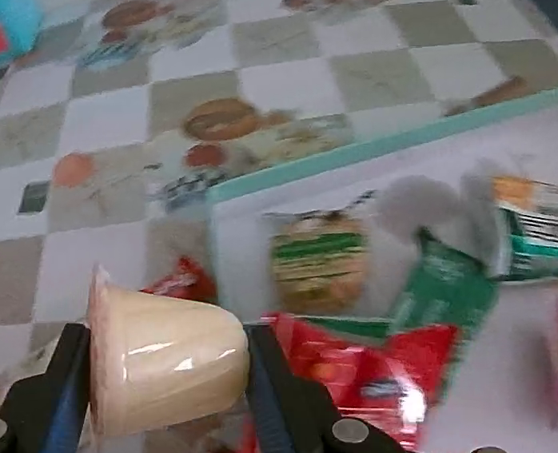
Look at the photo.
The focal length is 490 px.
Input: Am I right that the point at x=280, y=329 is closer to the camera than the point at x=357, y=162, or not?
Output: yes
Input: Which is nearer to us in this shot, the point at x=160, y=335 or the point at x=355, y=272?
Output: The closer one is the point at x=160, y=335.
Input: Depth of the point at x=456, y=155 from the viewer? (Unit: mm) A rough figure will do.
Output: The point at x=456, y=155 sits about 294mm away.
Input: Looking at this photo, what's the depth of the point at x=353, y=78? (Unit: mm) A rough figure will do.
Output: About 340mm from the camera.
